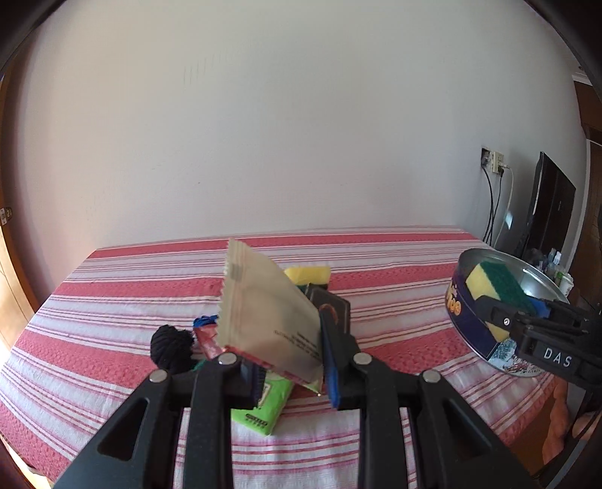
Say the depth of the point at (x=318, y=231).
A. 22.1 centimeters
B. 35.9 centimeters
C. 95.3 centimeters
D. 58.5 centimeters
D
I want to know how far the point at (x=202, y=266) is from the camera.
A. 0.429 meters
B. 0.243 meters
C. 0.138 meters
A
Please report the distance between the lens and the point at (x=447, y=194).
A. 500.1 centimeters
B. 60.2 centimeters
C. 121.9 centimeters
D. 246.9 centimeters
B
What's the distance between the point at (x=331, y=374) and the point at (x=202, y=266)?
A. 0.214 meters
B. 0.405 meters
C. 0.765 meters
B
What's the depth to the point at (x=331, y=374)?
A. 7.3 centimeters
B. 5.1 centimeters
A
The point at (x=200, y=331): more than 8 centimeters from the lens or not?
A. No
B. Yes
B
